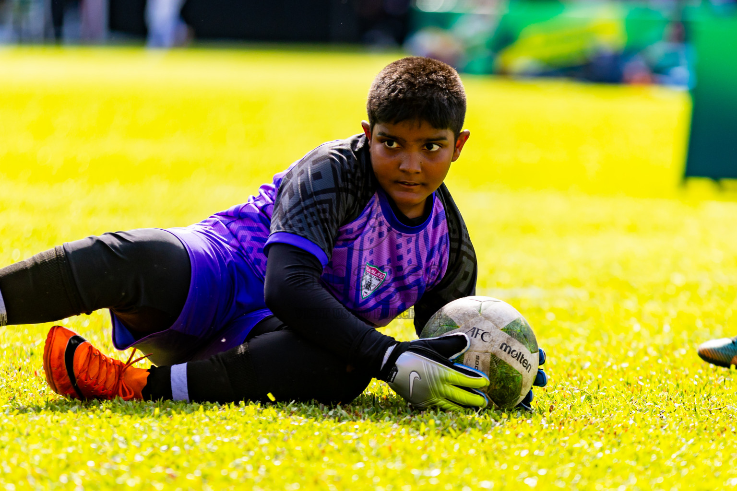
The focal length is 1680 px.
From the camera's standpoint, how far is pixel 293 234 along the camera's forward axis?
6.53 meters

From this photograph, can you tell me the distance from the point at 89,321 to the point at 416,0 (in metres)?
52.2

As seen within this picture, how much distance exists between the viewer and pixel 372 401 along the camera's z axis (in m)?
6.96

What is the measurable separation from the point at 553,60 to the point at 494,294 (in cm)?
3081

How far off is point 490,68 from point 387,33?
1990cm

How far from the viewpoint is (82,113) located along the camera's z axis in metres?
28.4

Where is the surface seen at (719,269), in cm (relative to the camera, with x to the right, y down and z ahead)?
(327, 22, 1564)

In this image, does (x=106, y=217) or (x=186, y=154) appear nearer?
(x=106, y=217)

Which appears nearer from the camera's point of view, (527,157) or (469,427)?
(469,427)

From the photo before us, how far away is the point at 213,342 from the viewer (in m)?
7.17

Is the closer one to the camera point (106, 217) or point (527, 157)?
point (106, 217)

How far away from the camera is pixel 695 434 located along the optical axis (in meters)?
6.54

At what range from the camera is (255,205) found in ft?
24.7

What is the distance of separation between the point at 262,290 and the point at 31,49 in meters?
43.8

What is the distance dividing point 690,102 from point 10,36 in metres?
33.6

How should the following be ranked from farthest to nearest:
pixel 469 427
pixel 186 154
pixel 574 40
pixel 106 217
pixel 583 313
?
pixel 574 40
pixel 186 154
pixel 106 217
pixel 583 313
pixel 469 427

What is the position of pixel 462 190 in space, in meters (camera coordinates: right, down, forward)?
(1.32, -0.77, 23.66)

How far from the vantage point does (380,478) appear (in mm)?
5137

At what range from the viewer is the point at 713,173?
24.2 meters

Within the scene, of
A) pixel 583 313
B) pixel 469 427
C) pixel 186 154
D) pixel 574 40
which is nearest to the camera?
pixel 469 427

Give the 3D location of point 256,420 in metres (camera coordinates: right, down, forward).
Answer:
(-0.40, 0.63, 6.04)

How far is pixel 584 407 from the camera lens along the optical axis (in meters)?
7.14

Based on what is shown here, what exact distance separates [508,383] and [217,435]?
1.53 metres
